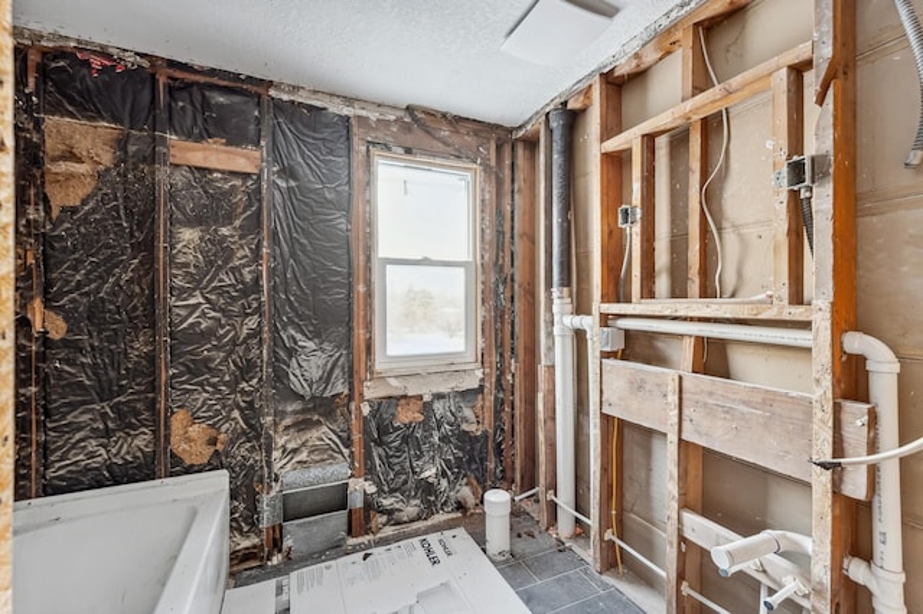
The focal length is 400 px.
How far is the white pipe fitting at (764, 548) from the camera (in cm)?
113.7
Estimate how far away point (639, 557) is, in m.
1.73
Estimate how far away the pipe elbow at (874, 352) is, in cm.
101.0
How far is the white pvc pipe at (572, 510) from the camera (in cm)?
210.6
